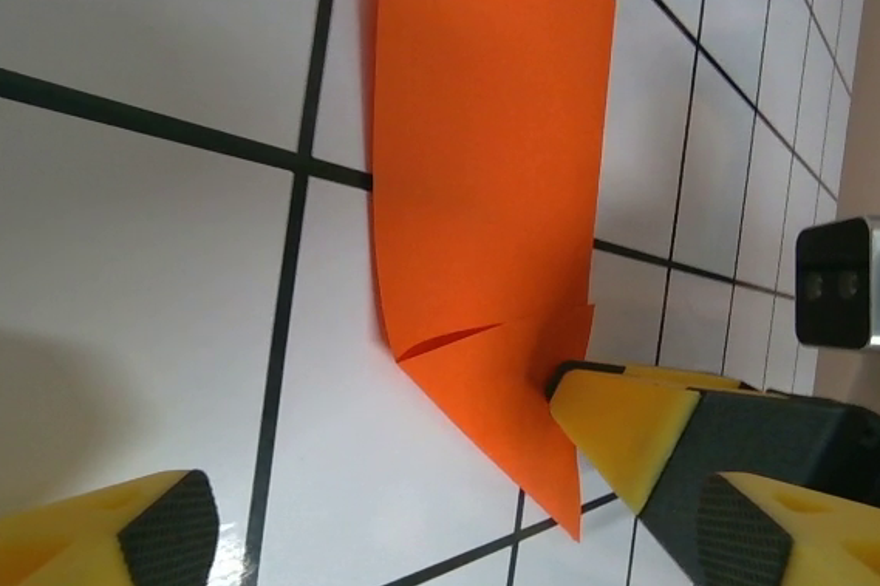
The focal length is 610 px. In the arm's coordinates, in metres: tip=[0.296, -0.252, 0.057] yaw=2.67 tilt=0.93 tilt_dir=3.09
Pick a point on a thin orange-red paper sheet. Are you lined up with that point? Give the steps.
Thin orange-red paper sheet: at (492, 45)
Going straight down, the gripper lands at: (270, 426)
Error right in the image ≈ 0.069 m
Error up in the image ≈ 0.086 m
Image right, in the arm's axes = (cos(yaw), sin(yaw)) = (cos(2.67), sin(2.67)) = (-0.891, 0.454)
Image up, in the arm's axes = (-sin(yaw), cos(yaw)) = (-0.454, -0.891)
Move = error right * image right + error up * image up = 0.069 * (-0.891, 0.454) + 0.086 * (-0.454, -0.891) = (-0.101, -0.045) m
Goal = tip + move = (0.296, -0.252) + (-0.101, -0.045) = (0.195, -0.297) m
Length of the move = sqrt((-0.101)^2 + (-0.045)^2) = 0.111 m
Lined up (within 0.02 m)? 0.111 >= 0.02, so no
